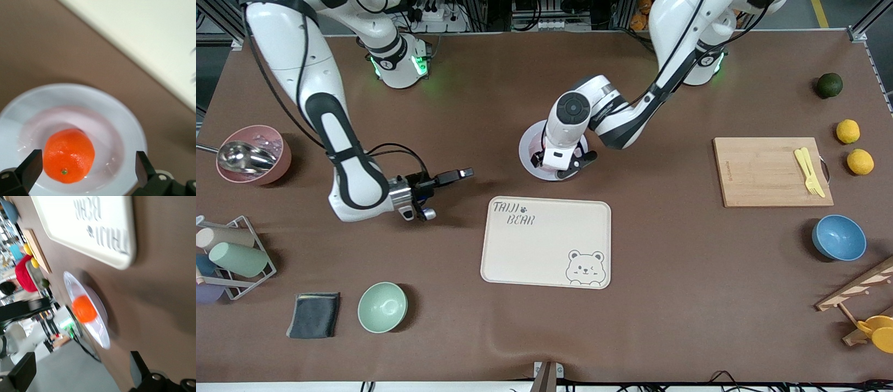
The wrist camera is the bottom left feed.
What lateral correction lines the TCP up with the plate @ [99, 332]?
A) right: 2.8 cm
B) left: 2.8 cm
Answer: A
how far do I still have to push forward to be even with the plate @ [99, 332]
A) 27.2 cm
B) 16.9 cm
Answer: A
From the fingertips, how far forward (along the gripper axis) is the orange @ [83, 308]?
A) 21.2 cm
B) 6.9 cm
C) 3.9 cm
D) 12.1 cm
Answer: A
